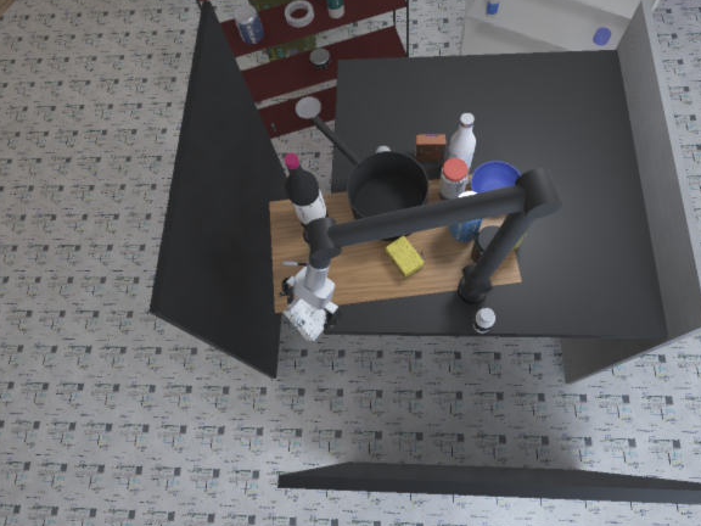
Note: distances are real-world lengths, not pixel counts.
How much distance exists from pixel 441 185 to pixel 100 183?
1.860m

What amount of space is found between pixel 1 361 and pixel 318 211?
177.8 cm

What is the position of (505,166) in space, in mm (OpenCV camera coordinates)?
(401, -250, 1338)

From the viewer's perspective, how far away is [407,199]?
1.372 metres

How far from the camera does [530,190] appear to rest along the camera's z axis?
791 mm

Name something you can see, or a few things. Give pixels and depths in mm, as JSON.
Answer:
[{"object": "box", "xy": [430, 147], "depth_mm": 1347}, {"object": "bottle", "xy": [303, 191], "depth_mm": 1183}, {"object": "pot", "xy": [381, 180], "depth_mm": 1398}, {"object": "jar", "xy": [453, 179], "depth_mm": 1229}]

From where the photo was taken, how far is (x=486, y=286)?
115.4 centimetres

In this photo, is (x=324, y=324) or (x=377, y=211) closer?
(x=324, y=324)

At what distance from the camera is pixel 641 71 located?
1318 millimetres

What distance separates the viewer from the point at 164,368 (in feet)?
7.064

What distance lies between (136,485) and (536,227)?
173.6cm

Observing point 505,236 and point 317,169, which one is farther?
point 317,169

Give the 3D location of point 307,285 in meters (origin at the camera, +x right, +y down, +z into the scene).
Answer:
(-0.087, 0.045, 1.053)

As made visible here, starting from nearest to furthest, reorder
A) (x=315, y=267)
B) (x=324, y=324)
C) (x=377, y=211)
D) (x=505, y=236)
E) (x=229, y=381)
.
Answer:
1. (x=505, y=236)
2. (x=315, y=267)
3. (x=324, y=324)
4. (x=377, y=211)
5. (x=229, y=381)

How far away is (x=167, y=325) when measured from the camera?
221.5 centimetres

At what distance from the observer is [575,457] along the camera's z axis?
188.7 cm

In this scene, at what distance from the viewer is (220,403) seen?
208.2 centimetres

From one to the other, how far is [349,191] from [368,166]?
0.088 meters
